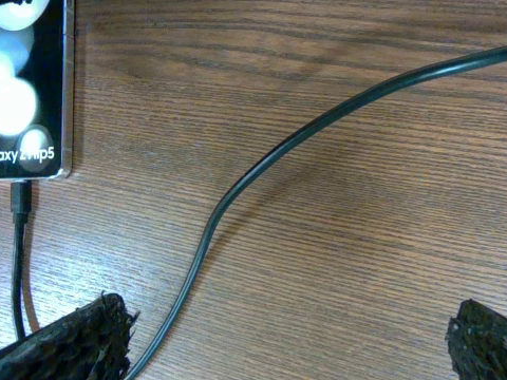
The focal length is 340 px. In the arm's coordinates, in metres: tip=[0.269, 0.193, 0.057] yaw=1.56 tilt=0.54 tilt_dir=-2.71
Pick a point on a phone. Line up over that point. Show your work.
Phone: at (23, 54)
Going straight down, the gripper lands at: (329, 272)
Error right in the picture ~ -0.180 m
Error up in the picture ~ 0.119 m
Picture right, in the arm's axes = (cos(yaw), sin(yaw)) = (cos(1.56), sin(1.56)) = (0.011, 1.000)
Picture up, in the arm's axes = (-sin(yaw), cos(yaw)) = (-1.000, 0.011)
Move = error right * picture right + error up * picture up = -0.180 * (0.011, 1.000) + 0.119 * (-1.000, 0.011) = (-0.121, -0.179) m
Goal = tip + move = (0.269, 0.193) + (-0.121, -0.179) = (0.148, 0.014) m
Length of the move = sqrt((-0.121)**2 + (-0.179)**2) = 0.216 m
Already lined up (within 0.02 m)? 0.216 >= 0.02, so no
